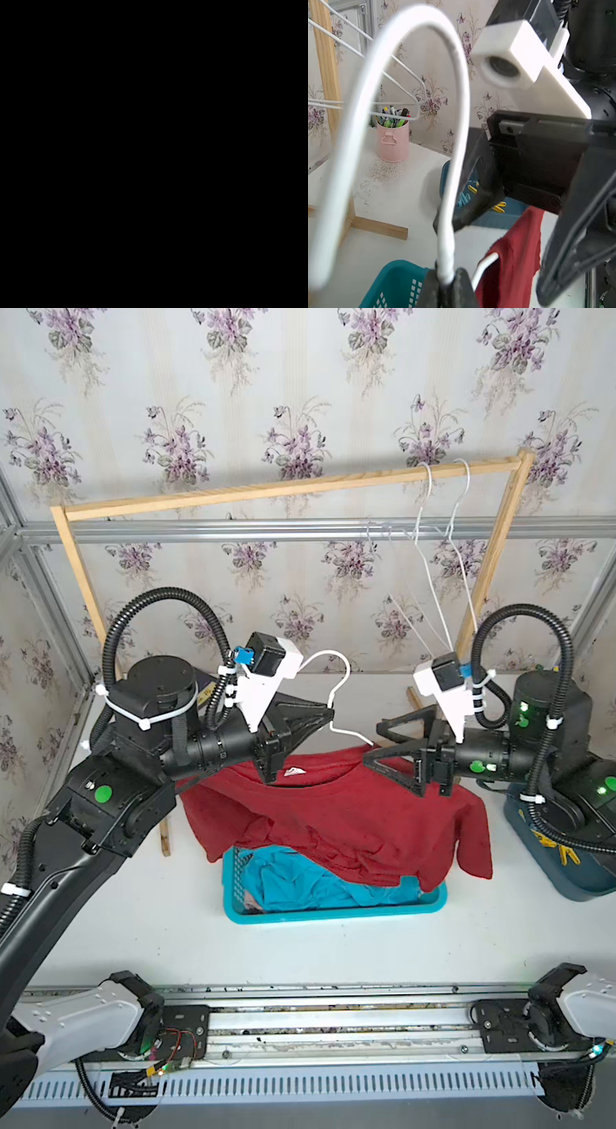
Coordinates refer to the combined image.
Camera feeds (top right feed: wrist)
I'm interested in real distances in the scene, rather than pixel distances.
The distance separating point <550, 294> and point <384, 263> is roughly 49.7 cm.
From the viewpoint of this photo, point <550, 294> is 15.1 cm away.
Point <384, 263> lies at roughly 58.1 cm from the camera.
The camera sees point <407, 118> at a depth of 75.0 cm.
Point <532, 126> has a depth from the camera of 20.0 cm.
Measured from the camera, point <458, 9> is 69.1 cm away.
